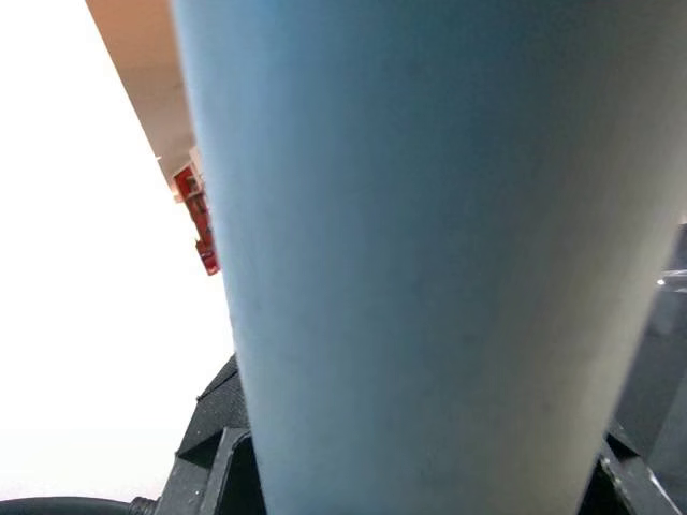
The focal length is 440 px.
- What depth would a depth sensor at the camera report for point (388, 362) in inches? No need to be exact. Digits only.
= 2
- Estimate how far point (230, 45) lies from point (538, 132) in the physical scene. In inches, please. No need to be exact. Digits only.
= 1
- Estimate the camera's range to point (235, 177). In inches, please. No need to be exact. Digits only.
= 2
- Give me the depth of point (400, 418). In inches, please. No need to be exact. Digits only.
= 2
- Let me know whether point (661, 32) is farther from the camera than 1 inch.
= yes
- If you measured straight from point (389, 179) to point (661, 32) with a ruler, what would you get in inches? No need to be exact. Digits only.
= 1
